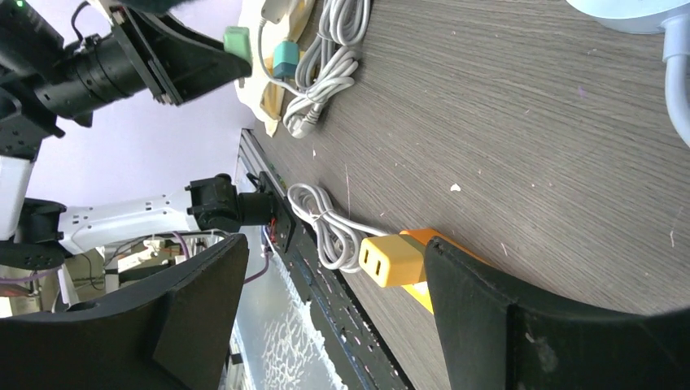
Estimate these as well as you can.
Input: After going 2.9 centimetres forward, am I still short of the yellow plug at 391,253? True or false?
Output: True.
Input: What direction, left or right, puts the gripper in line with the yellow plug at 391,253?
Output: Right.
